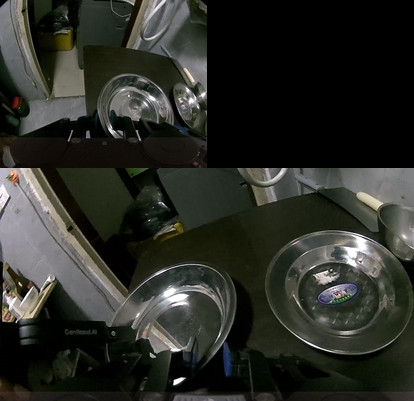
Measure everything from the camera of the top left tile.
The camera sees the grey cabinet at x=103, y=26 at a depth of 78 centimetres.
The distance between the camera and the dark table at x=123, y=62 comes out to 28 centimetres.
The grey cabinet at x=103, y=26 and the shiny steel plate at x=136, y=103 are 85 centimetres apart.
